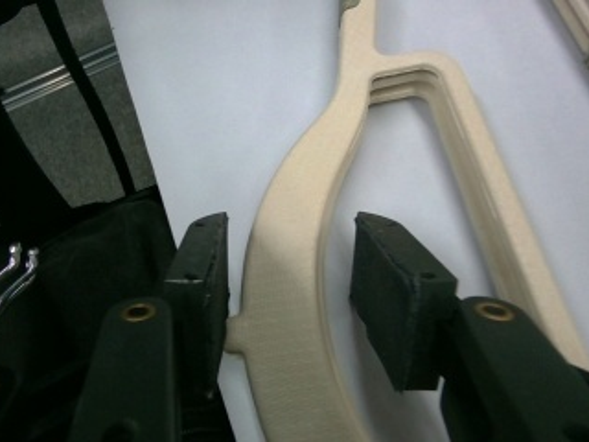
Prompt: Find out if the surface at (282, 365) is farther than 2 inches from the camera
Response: Yes.

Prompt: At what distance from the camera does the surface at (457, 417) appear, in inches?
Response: 2.5 inches.

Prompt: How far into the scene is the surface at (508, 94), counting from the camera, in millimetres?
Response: 135 millimetres.

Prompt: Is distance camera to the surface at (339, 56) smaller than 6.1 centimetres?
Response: No.

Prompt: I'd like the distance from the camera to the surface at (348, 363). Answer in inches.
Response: 4.1 inches.

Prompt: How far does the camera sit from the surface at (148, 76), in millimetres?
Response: 157 millimetres.

